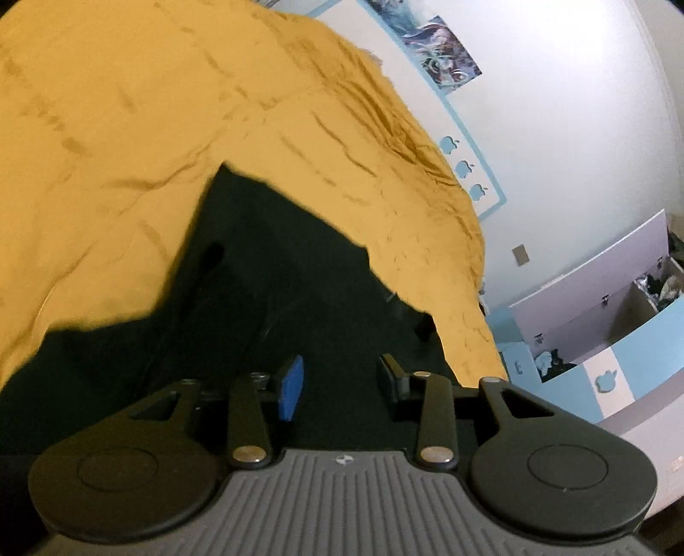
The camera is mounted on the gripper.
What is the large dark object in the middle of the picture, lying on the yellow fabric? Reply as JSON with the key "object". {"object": "black garment"}
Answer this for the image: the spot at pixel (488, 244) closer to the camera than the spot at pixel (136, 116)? no
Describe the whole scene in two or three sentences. A dark piece of clothing lies on a bed with a mustard-yellow cover, seen from a camera above a gripper whose dark parts fill the bottom of the view. Beyond the bed are a pale wall and light blue and white furniture, with an open compartment holding some items. The view is tilted, so the wall and furniture slant across the right side.
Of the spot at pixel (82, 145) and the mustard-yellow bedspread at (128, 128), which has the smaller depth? the spot at pixel (82, 145)
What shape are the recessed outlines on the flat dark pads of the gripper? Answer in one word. Round
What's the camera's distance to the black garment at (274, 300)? about 22.3 cm
